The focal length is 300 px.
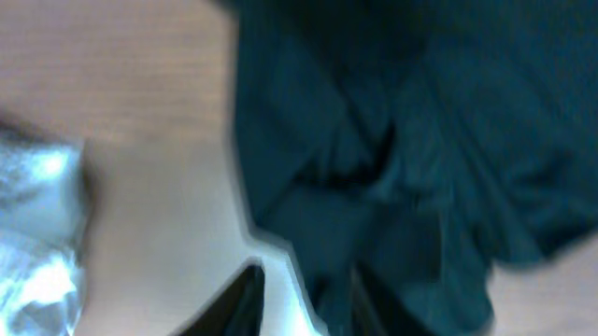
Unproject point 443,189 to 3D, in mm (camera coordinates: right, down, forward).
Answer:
(118, 18, 250)

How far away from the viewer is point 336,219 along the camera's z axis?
0.261 metres

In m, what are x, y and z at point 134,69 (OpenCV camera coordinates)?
(-0.140, -0.083, 0.252)

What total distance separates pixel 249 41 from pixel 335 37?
0.068m

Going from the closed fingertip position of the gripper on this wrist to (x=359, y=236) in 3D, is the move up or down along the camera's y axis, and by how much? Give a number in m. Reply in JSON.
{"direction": "down", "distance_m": 0.025}

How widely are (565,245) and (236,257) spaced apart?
0.919 ft

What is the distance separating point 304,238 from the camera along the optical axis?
26.5 cm

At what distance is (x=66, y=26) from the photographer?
9.83 inches

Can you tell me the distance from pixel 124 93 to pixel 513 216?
342 mm

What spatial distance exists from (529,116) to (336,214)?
0.559ft

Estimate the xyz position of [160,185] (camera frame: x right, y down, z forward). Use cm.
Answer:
(-12.5, 1.5, 26.7)

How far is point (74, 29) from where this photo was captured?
0.819ft

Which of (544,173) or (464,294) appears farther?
(464,294)

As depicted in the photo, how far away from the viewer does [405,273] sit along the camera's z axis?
26.1 cm

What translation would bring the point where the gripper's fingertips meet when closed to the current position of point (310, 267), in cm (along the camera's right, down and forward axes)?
(0.9, 5.4, 17.4)

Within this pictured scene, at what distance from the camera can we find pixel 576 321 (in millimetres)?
261

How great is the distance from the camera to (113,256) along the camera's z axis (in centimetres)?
28.3

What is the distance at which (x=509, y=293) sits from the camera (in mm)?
261

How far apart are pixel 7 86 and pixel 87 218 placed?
13.3 centimetres

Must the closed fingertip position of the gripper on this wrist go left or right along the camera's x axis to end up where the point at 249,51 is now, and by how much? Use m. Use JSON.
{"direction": "left", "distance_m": 0.041}

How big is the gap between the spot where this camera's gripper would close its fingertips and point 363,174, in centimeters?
16.9

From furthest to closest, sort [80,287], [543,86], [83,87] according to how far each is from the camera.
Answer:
[80,287] > [83,87] > [543,86]

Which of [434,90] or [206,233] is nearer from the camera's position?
[434,90]

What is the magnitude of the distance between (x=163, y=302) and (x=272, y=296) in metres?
0.106

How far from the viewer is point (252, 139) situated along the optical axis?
25.4cm

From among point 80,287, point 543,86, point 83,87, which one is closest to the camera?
point 543,86

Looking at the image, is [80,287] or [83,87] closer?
[83,87]
